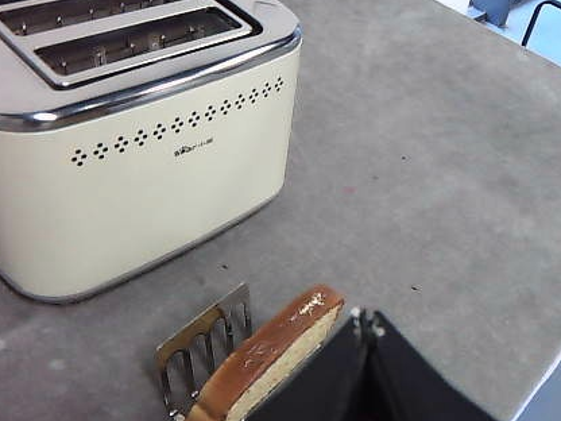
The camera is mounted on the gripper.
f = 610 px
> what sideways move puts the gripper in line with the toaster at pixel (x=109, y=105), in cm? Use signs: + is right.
-15.3
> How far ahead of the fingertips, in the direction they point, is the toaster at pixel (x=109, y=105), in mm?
250
